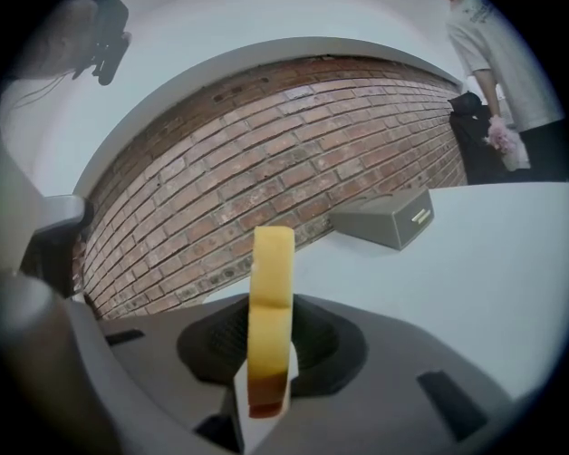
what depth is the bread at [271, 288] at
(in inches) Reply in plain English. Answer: The bread at [271, 288] lies at roughly 3.6 in from the camera.
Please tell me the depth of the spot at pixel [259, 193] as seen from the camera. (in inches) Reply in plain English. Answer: The spot at pixel [259, 193] is at a depth of 16.0 in.
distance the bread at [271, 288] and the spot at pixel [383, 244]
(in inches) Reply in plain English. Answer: The straight-line distance between the bread at [271, 288] and the spot at pixel [383, 244] is 9.2 in.
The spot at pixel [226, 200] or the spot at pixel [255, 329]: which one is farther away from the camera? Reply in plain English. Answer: Of the pair the spot at pixel [226, 200] and the spot at pixel [255, 329], the one farther out is the spot at pixel [226, 200].
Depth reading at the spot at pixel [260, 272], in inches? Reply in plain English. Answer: From the lens, the spot at pixel [260, 272] is about 3.7 in away.
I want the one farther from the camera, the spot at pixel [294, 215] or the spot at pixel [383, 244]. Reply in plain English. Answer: Checking the spot at pixel [294, 215] against the spot at pixel [383, 244], the farther from the camera turns out to be the spot at pixel [294, 215].
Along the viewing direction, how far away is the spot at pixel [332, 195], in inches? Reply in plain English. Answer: Measured from the camera, the spot at pixel [332, 195] is 16.9 in away.
